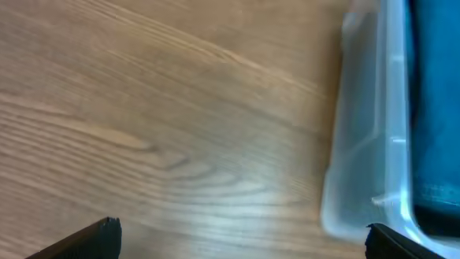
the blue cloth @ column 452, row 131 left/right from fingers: 18 centimetres to the right
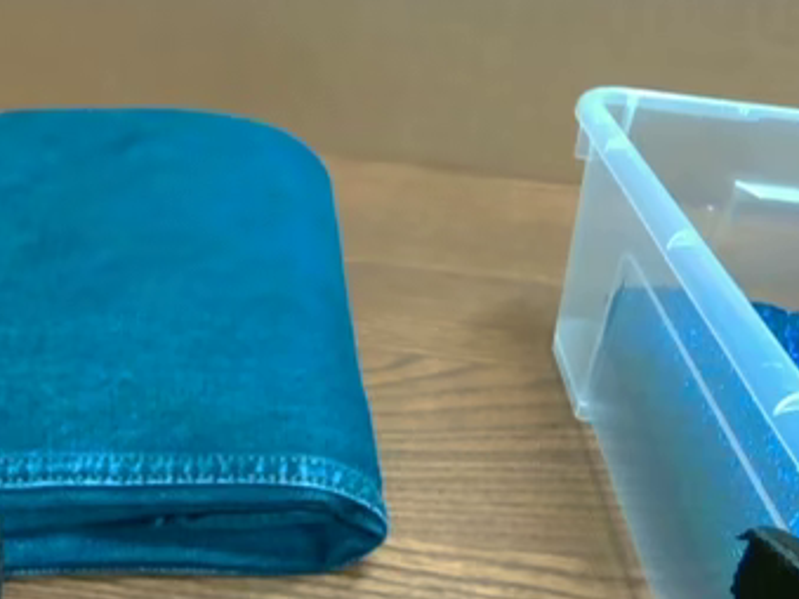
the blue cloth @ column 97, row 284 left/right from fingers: 11 centimetres to the left
